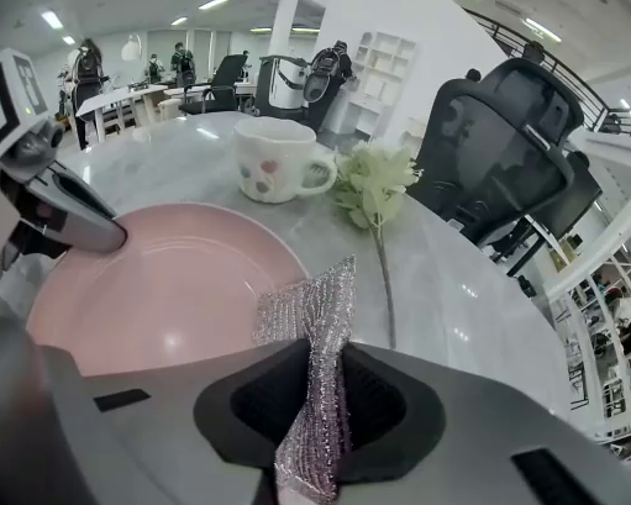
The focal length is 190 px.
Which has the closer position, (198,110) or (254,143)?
(254,143)

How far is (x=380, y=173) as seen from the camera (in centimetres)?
23.9

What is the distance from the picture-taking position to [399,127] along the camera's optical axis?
8.639 feet

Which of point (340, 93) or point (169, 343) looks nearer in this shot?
point (169, 343)

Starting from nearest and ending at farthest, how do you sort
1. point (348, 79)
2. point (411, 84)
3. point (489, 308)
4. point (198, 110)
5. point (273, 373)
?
point (273, 373) < point (489, 308) < point (198, 110) < point (411, 84) < point (348, 79)

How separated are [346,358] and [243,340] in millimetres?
85

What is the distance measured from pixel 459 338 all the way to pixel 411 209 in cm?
23.7

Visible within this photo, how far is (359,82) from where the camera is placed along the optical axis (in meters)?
2.519

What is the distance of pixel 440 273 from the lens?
0.754 ft

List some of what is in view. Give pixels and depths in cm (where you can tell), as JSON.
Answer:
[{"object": "silvery mesh scrubber", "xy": [317, 350]}, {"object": "plate", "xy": [163, 288], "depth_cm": 13.8}]

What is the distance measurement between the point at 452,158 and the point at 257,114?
348.7 cm

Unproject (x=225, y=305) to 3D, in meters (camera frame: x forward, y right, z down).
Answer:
(0.144, -0.075, 0.044)

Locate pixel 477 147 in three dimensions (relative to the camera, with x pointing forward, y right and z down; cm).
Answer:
(36.7, 43.8, -28.7)

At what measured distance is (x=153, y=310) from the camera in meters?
0.126

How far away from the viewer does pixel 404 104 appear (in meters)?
2.372

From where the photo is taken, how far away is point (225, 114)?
0.490 metres

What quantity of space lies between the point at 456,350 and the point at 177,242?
312mm

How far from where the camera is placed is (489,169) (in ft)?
1.282
